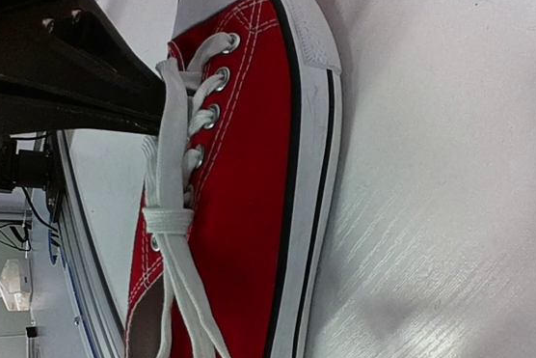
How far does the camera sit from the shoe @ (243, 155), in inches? It's about 4.4 in away.
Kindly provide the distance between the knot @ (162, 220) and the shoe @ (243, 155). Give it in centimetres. It's about 3.5 cm.
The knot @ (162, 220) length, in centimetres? I'd say 1.6 cm.
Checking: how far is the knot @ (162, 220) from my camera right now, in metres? That's 0.108 m.
